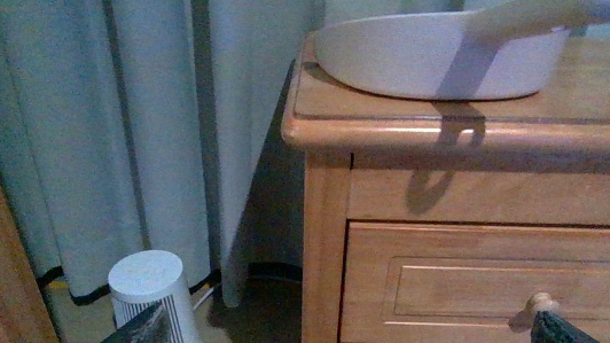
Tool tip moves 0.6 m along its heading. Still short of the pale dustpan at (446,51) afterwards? no
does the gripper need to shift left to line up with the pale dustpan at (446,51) no
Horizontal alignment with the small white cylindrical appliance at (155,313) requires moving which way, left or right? left
